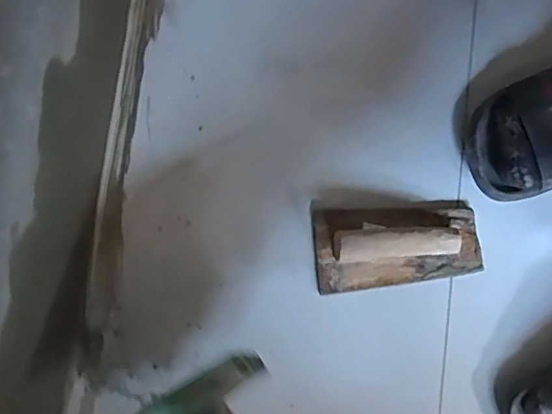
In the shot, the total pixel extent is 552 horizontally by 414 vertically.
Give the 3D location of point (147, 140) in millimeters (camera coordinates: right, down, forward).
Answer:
(-125, -65, 493)

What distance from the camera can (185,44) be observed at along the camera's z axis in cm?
50.9

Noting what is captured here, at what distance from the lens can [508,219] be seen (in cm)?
47.9

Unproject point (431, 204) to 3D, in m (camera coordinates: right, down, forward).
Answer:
(0.150, -0.003, 0.487)

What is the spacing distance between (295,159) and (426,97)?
0.148 meters

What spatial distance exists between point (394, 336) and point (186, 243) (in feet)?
0.703

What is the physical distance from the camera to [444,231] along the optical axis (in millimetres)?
459

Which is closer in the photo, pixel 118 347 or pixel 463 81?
pixel 118 347

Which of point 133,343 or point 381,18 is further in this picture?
point 381,18

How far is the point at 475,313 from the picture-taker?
471mm

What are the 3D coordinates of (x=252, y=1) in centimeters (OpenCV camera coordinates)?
(-2.4, -21.1, 52.0)

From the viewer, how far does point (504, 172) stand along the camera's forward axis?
1.506ft

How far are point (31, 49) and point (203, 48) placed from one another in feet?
0.662

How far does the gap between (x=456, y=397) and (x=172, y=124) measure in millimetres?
370

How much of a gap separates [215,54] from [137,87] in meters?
0.085

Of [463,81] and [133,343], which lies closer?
[133,343]

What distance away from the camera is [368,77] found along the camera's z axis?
0.516 meters

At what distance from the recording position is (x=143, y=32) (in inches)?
20.22

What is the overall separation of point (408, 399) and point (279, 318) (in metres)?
0.138

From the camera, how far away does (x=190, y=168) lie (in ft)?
1.607

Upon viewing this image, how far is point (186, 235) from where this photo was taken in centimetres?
47.7
